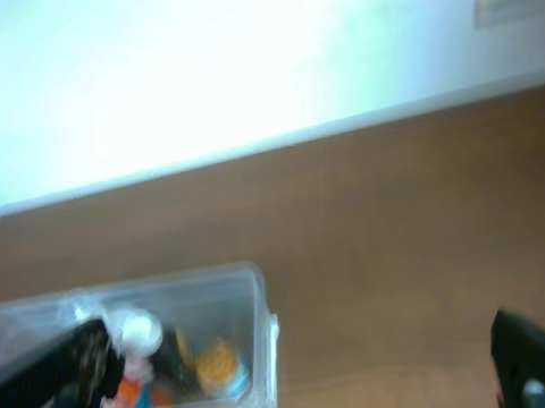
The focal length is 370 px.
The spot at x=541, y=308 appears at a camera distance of 14.3 inches.
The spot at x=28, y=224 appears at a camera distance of 26.9 inches.
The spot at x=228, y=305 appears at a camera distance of 15.9 inches.
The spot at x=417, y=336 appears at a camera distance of 14.9 inches.
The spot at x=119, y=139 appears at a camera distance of 25.6 inches.
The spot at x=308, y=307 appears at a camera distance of 17.0 inches.
